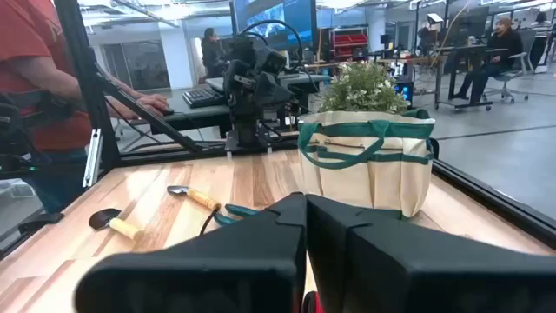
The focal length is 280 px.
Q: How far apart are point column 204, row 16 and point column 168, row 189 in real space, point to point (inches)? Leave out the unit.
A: 154.1
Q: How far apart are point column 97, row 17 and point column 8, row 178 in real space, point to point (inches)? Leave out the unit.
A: 148.5
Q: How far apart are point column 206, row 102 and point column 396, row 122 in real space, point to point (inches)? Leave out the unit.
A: 31.4
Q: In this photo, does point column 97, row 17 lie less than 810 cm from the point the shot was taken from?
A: yes
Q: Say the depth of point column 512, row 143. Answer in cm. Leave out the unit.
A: 300.3
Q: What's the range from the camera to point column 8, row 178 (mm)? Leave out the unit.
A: 726
